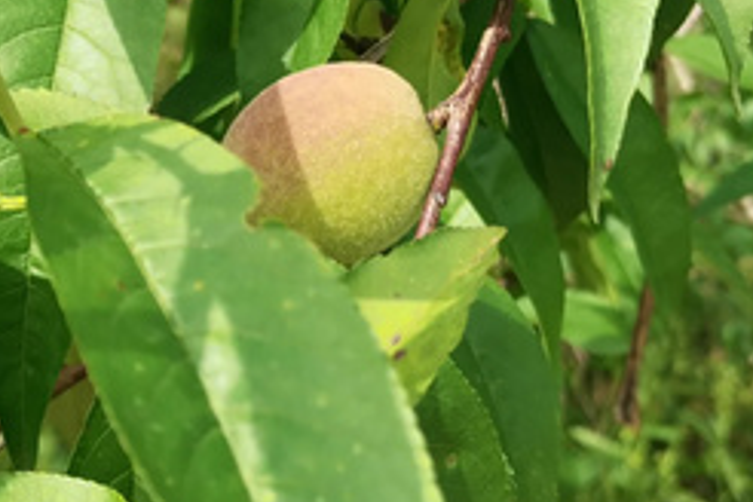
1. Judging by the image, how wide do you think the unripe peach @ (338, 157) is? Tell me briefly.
Close to 0.031 metres.
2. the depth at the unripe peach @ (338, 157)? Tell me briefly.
0.369 metres from the camera.
